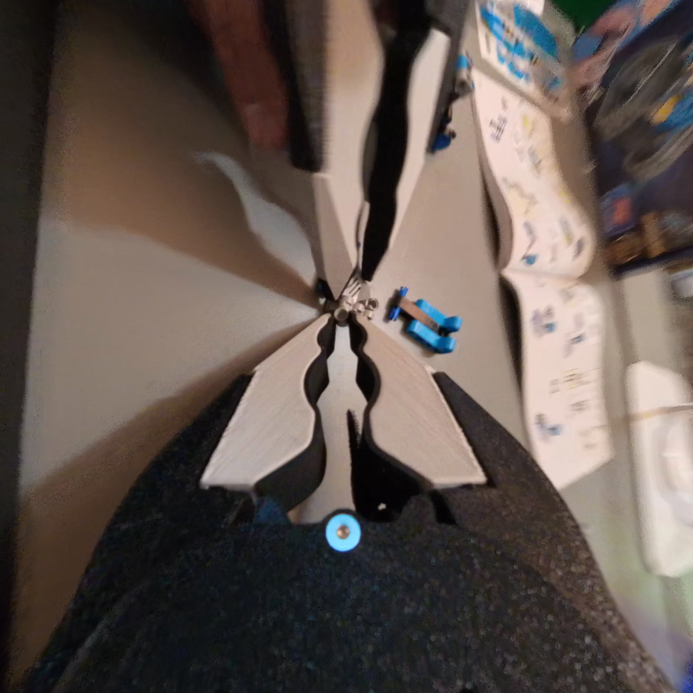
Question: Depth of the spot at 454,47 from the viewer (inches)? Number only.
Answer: 4.6

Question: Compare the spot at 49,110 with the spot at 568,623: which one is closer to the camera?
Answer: spot at 568,623

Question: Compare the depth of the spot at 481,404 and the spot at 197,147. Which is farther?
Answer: spot at 481,404

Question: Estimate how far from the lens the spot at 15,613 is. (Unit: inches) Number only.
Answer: 3.6

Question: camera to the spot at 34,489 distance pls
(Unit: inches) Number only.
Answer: 3.8

